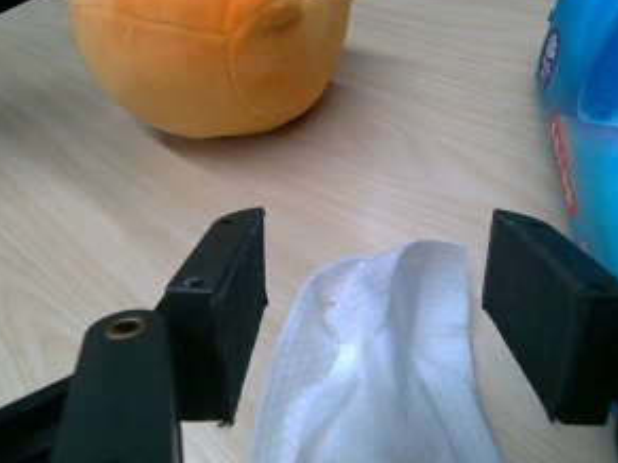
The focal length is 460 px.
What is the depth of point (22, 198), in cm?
26.6
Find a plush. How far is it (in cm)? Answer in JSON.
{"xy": [211, 30], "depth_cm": 19.8}
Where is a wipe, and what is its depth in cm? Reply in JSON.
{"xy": [370, 393], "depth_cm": 14.3}
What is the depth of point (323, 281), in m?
0.163
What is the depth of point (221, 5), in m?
0.194
